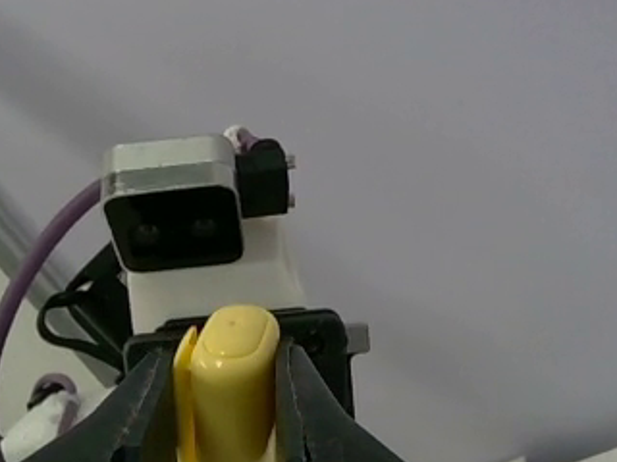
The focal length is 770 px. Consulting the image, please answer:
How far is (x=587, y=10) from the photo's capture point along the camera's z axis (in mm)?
553

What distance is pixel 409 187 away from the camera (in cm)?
64.7

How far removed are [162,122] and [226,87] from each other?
0.077m

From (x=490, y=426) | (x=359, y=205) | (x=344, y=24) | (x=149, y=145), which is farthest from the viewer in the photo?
(x=490, y=426)

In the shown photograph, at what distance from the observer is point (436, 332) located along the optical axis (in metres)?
0.696

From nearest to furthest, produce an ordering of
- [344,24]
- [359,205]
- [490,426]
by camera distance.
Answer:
[344,24]
[359,205]
[490,426]

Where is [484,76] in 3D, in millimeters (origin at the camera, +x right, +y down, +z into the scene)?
(132, -117, 592)

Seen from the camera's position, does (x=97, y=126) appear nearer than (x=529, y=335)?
No

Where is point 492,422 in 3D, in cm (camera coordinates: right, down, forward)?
(17.1, 18.0, 71.7)

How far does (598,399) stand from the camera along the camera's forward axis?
0.673 metres

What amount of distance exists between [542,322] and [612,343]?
57mm

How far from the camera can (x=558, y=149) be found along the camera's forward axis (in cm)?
59.8

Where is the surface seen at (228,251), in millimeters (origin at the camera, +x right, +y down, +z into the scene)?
(-26, 7, 249)

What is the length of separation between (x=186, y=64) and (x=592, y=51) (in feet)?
1.073

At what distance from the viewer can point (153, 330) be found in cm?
24.5

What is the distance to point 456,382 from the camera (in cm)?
71.2

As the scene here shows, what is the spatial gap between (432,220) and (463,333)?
11.2cm

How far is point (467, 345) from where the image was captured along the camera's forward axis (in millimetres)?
691

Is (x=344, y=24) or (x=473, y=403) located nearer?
(x=344, y=24)

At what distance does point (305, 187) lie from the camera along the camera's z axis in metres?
0.677

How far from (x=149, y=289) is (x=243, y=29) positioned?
1.410 ft

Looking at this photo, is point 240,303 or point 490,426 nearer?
point 240,303

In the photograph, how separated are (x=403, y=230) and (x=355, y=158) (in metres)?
0.075
